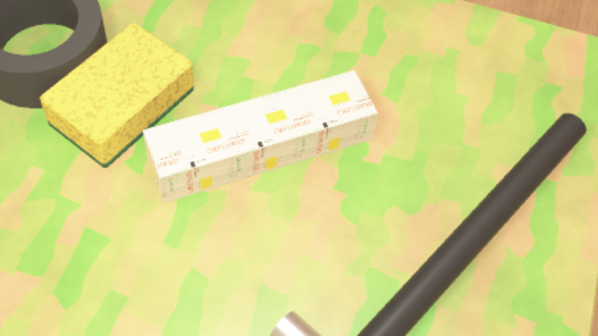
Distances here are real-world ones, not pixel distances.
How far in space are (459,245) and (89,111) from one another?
11.89 inches

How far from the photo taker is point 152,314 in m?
0.61

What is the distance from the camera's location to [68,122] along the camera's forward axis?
25.55 inches

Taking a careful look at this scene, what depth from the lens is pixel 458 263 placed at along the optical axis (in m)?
0.62

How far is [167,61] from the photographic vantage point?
68.2 centimetres

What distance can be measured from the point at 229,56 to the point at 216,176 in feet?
0.45

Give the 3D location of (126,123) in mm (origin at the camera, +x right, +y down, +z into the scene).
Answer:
(-136, -35, 652)

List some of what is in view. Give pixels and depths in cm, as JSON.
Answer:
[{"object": "box", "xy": [259, 135], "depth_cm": 64.7}, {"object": "hammer", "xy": [417, 296], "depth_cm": 59.8}]

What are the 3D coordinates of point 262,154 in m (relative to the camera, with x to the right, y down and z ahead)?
(-0.029, -0.011, 0.650)

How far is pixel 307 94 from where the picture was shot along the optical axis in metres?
0.67

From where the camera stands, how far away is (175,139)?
64.0 cm

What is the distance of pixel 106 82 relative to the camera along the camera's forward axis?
0.67 meters

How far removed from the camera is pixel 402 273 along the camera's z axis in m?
0.64

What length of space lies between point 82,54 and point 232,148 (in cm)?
15.2
